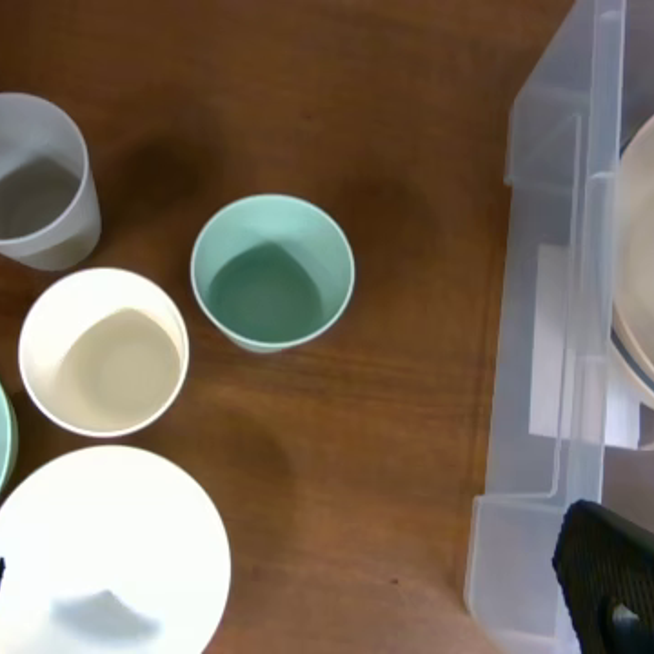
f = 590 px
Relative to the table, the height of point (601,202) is 5 inches.
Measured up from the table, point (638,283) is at 1 inch.
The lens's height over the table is 14 inches.
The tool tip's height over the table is 10 inches.
